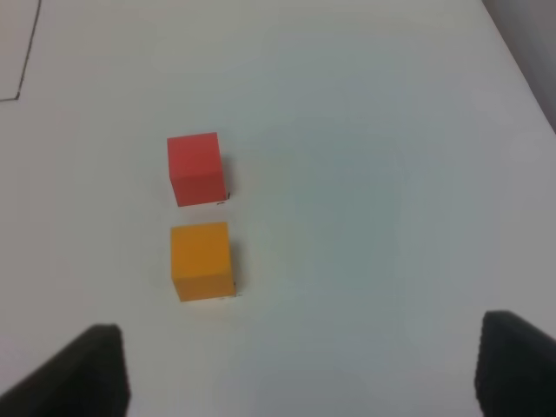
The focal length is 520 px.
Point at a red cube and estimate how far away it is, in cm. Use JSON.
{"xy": [194, 155], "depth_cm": 40.3}
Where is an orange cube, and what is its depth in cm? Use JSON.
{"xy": [201, 260], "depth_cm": 35.4}
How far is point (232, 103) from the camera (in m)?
0.492
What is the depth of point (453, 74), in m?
0.506
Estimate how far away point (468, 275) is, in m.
0.385
